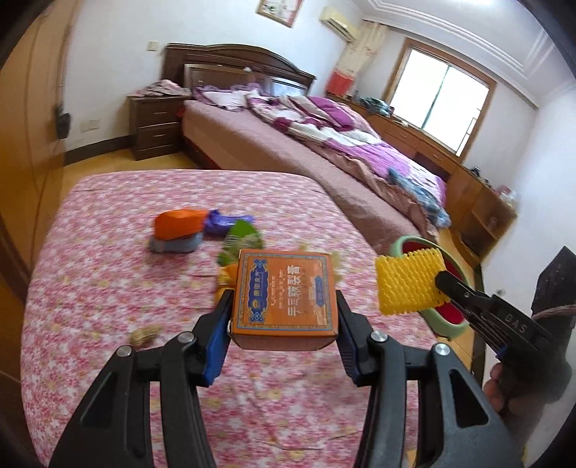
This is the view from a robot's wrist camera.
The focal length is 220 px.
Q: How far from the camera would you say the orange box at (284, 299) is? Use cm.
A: 9.8 cm
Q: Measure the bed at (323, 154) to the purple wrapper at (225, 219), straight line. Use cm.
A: 93.0 cm
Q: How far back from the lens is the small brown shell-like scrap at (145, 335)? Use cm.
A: 16.6 cm
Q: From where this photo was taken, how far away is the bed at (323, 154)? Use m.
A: 1.095 m
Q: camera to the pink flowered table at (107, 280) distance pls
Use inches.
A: 7.8 in
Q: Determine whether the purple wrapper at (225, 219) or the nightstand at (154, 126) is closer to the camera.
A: the purple wrapper
